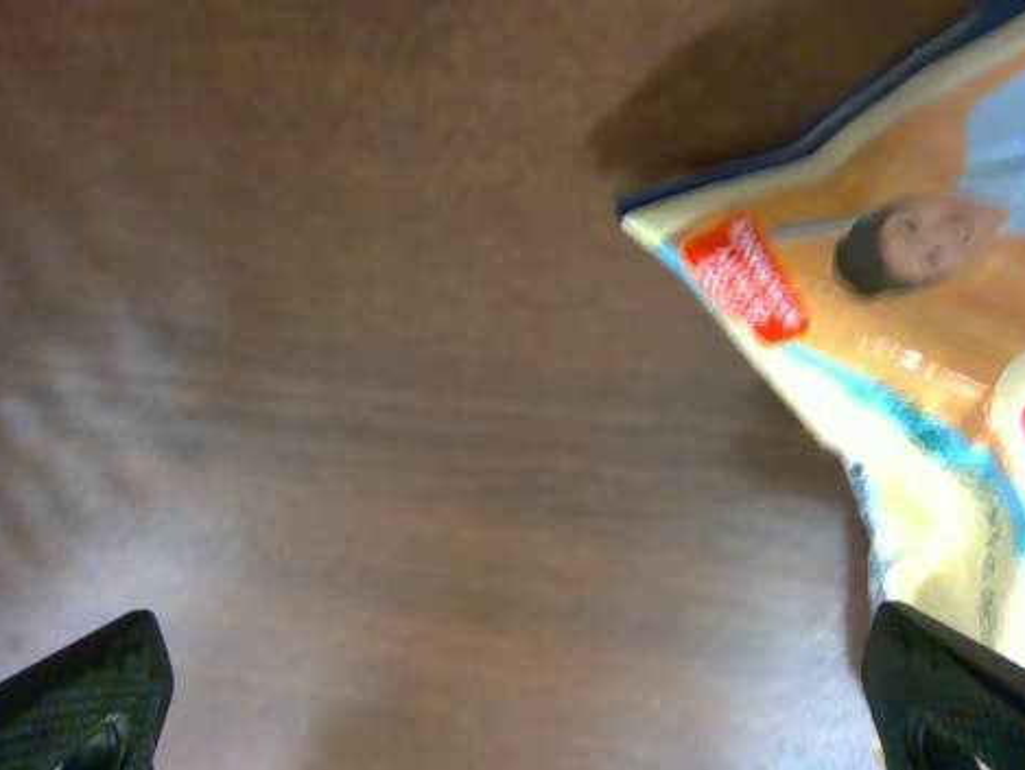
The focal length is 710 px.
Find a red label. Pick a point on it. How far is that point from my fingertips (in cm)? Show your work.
Where the fingertips would meet: at (515, 646), depth ~ 9.5 cm
Red label: at (726, 254), depth ~ 14.4 cm
Ahead = object depth - fingertip depth = 14.4 - 9.5 = 4.9 cm
Right of the fingertips ~ 4.2 cm
Down from the fingertips ~ -6.2 cm
Straight-line distance = sqrt(ahead**2 + right**2 + down**2) = sqrt(4.9**2 + 4.2**2 + (-6.2)**2) = 8.9 cm
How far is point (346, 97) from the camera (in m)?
0.172
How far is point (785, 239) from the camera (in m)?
0.139
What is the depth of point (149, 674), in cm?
9.1
